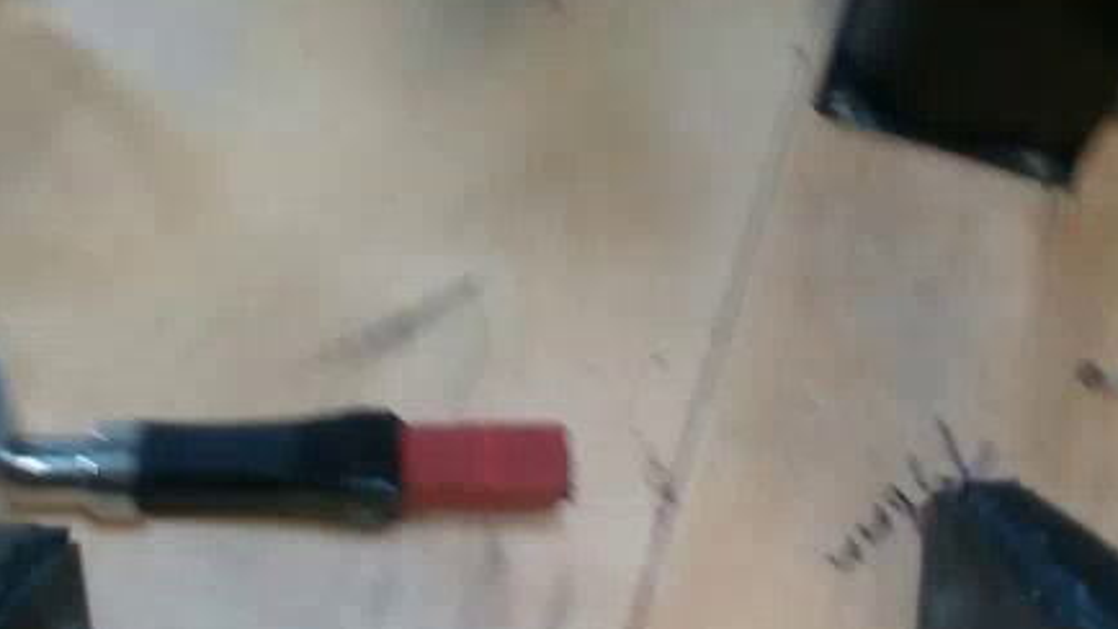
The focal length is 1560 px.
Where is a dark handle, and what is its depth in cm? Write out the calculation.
Location: (331, 465)
Edges: (140, 467), (397, 467)
Apparent size = 397 - 140 = 257 px
Actual size ≈ 6.8 cm
Distance = focal length * actual size / apparent size = 1560 * 6.8 / 257 = 41.3 cm
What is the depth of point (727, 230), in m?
0.52
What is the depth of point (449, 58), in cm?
54.9
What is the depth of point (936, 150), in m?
0.55
